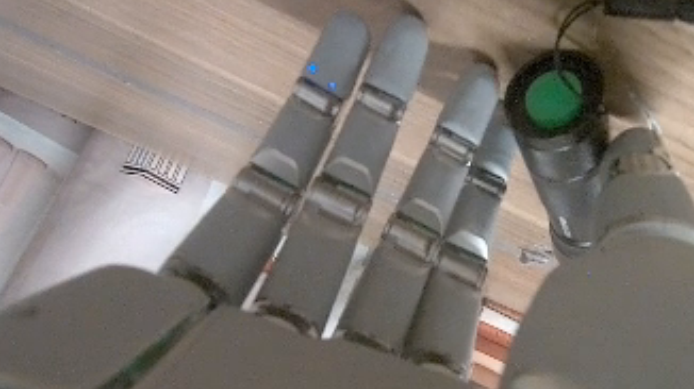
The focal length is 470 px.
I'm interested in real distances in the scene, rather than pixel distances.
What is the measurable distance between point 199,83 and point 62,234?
0.425 meters

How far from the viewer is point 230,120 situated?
0.308 metres

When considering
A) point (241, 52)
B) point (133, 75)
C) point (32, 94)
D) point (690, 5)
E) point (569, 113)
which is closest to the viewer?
point (690, 5)

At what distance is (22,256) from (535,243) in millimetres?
578

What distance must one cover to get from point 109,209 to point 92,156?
0.202ft

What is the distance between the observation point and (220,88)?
264mm

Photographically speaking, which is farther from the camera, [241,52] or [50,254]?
[50,254]

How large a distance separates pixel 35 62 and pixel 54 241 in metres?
0.289

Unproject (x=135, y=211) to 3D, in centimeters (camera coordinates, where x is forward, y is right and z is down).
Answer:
(61.3, -24.8, 2.1)

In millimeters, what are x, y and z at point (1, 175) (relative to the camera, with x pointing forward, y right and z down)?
(613, -390, -17)

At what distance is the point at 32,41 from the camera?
328 mm

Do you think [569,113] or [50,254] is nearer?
[569,113]

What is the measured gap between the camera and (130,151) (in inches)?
23.83

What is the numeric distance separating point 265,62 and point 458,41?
0.328ft

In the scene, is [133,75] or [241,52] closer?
[241,52]

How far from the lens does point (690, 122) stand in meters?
0.126

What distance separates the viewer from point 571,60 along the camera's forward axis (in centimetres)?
11.6

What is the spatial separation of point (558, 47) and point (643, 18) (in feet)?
0.072

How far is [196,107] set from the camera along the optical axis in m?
0.313

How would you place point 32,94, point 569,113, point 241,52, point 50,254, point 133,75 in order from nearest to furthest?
point 569,113 → point 241,52 → point 133,75 → point 32,94 → point 50,254

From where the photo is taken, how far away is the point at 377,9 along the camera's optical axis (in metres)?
0.146

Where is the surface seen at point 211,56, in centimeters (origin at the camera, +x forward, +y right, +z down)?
(23.2, -5.9, -5.7)

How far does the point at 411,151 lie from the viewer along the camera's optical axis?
22.7cm
